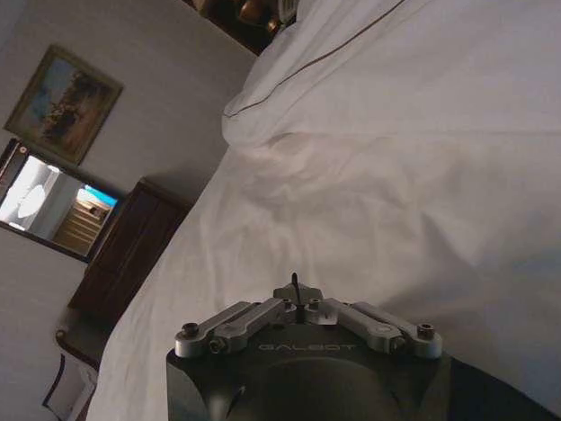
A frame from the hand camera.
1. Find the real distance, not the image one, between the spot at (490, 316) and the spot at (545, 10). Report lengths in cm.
18.7 centimetres
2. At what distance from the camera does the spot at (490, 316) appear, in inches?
8.6 inches
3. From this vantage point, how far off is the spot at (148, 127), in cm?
317.7 centimetres
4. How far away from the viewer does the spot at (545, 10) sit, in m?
0.209 metres
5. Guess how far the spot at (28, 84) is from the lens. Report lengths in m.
2.849 metres
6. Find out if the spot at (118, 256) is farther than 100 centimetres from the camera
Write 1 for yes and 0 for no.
1
